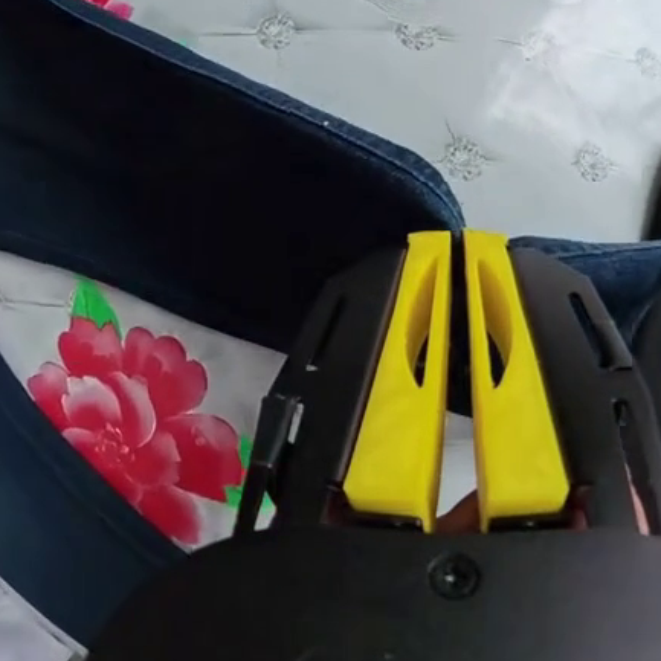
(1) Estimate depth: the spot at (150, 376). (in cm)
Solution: 31.9
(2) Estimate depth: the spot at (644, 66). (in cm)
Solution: 26.8
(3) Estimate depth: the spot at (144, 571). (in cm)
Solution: 33.6
